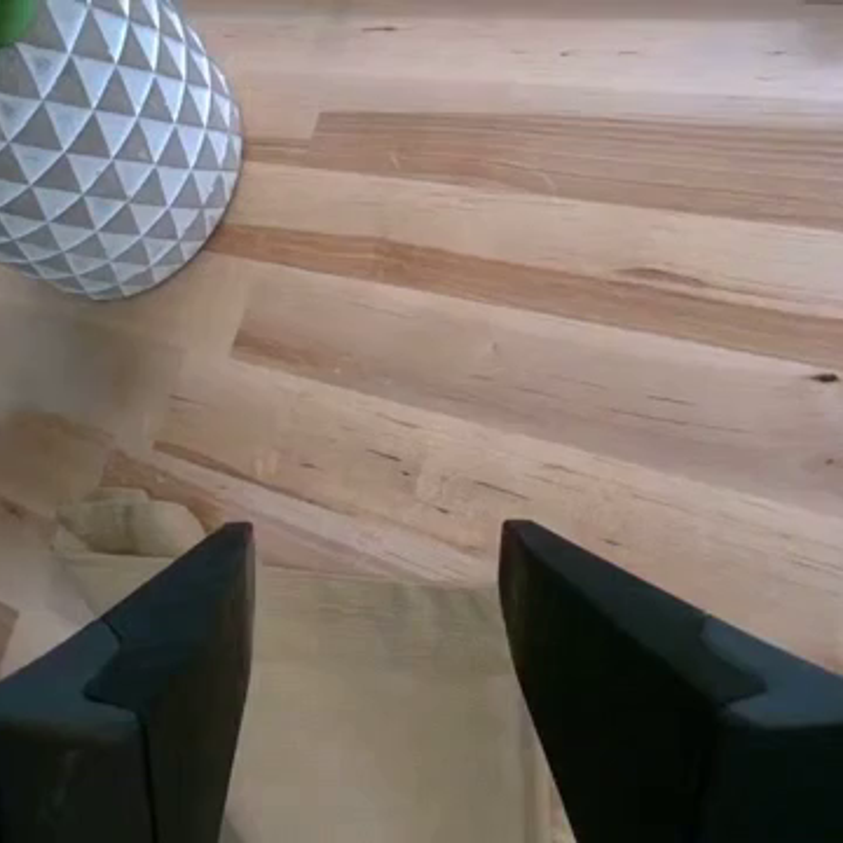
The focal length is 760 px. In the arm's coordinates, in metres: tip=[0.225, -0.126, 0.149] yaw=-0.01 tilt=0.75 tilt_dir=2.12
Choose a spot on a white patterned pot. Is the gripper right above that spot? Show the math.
White patterned pot: pixel (69, 172)
Spot straight below the gripper: (563, 591)
Offset right in the picture ≈ -0.140 m
Offset up in the picture ≈ 0.140 m
Picture right, in the arm's axes = (cos(yaw), sin(yaw)) = (cos(-0.01), sin(-0.01)) = (1.000, -0.010)
Picture up, in the arm's axes = (-sin(yaw), cos(yaw)) = (0.010, 1.000)
Move = offset right * picture right + offset up * picture up = -0.140 * (1.000, -0.010) + 0.140 * (0.010, 1.000) = (-0.139, 0.141) m
Goal = tip + move = (0.225, -0.126) + (-0.139, 0.141) = (0.086, 0.015) m
Distance to move = sqrt((-0.139)^2 + 0.141^2) = 0.198 m
Lined up (within 0.02 m)? 0.198 >= 0.02, so no
